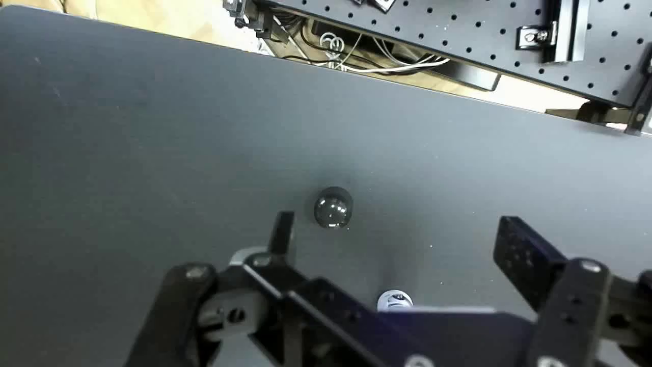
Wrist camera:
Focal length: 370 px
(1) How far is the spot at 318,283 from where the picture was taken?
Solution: 3.8 in.
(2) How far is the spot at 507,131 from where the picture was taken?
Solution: 19.2 in.
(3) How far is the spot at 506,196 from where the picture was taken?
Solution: 20.0 in.
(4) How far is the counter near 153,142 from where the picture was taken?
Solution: 21.6 in.
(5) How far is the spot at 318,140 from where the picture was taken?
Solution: 20.5 in.
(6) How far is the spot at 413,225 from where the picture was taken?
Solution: 21.0 in.
